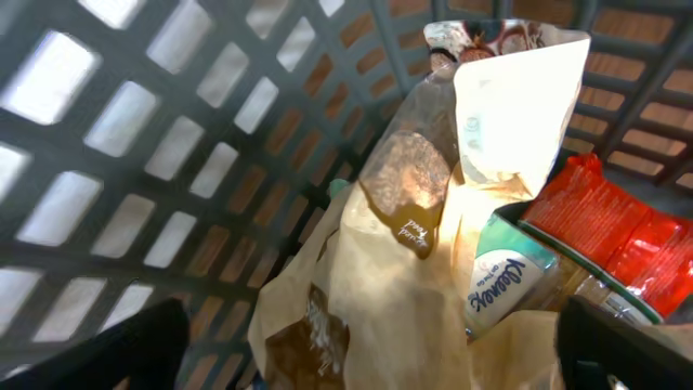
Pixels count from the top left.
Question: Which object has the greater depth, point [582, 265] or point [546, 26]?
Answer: point [582, 265]

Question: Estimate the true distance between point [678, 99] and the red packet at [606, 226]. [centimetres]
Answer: 7.3 centimetres

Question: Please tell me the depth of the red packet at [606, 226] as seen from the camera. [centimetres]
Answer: 19.2 centimetres

